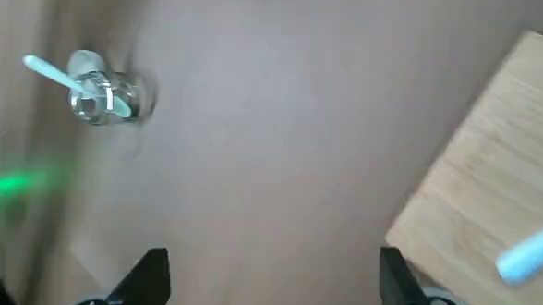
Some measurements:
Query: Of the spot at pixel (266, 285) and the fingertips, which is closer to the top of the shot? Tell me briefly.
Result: The fingertips are closer to the top edge than the spot at pixel (266, 285).
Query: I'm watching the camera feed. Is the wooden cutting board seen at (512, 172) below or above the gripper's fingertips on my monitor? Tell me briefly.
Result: In the photo, the wooden cutting board seen at (512, 172) is above the gripper's fingertips.
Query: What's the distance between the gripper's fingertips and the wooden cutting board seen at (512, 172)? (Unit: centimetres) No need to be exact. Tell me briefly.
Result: The gap is 25 cm.
